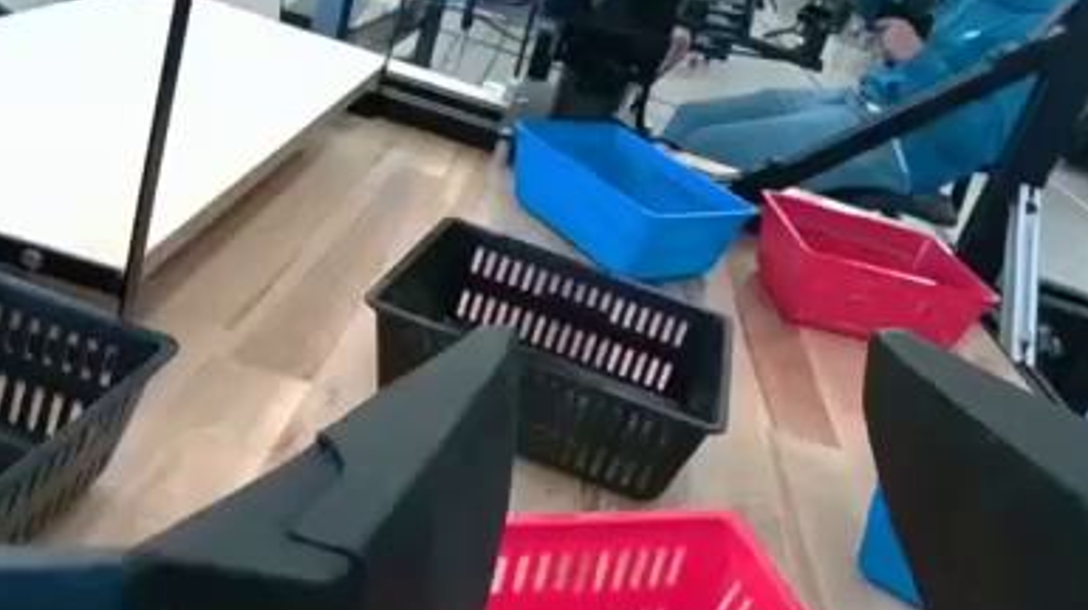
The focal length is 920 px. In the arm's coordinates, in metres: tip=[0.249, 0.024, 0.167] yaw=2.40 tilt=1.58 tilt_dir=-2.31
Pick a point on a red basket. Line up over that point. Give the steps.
Red basket: at (648, 602)
Going straight down, the gripper lands: below the picture
Error right in the picture ≈ 0.050 m
Error up in the picture ≈ 0.154 m
Picture right, in the arm's axes = (cos(yaw), sin(yaw)) = (cos(2.40), sin(2.40)) = (-0.737, 0.675)
Picture up, in the arm's axes = (-sin(yaw), cos(yaw)) = (-0.675, -0.737)
Move = error right × picture right + error up × picture up = 0.050 × (-0.737, 0.675) + 0.154 × (-0.675, -0.737) = (-0.141, -0.080) m
New position = tip + move = (0.249, 0.024) + (-0.141, -0.080) = (0.108, -0.056) m
Length of the move = √((-0.141)² + (-0.080)²) = 0.162 m
Lined up already (within 0.02 m)? 0.162 ≥ 0.02, so no
